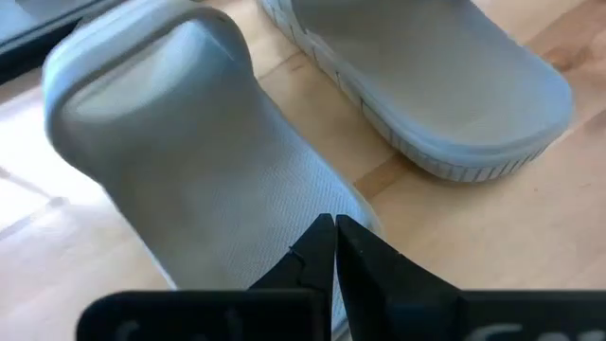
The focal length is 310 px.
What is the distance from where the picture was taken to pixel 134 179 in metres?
0.158

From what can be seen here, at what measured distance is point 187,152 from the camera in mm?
164

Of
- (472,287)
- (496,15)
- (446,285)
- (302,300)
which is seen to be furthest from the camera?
(496,15)

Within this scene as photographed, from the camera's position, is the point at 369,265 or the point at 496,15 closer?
the point at 369,265

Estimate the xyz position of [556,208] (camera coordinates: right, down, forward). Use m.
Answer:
(0.125, 0.018, 0.151)

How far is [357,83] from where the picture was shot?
0.562 feet

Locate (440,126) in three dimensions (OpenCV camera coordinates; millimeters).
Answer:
(67, -23, 152)

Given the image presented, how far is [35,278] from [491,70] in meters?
0.284

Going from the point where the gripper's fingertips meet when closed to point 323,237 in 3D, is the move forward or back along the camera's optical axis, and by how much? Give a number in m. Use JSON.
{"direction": "back", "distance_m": 0.026}

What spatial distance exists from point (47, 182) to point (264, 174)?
0.516 ft

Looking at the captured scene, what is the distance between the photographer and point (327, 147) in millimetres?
180

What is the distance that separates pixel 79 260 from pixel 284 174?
13.4 centimetres

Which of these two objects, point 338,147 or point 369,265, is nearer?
point 369,265

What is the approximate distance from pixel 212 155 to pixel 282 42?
11.4 cm

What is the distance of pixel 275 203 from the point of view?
0.493ft

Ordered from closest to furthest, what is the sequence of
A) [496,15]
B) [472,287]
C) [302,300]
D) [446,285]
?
1. [302,300]
2. [446,285]
3. [472,287]
4. [496,15]

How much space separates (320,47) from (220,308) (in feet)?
0.584

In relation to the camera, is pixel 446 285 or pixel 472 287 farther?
pixel 472 287

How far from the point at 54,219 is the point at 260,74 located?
0.162 m

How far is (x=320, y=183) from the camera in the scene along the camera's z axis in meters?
0.151

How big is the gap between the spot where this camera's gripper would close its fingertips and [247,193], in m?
0.059

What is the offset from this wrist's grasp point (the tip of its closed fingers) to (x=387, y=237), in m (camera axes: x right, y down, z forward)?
(0.031, 0.013, 0.043)

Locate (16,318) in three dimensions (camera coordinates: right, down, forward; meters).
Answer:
(-0.158, 0.079, 0.166)

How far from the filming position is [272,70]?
21.5cm

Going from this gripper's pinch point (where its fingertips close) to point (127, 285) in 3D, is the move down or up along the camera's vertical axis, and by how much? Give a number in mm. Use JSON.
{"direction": "down", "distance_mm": 42}

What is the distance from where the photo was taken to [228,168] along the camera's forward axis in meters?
0.160

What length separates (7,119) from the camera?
22.5 centimetres
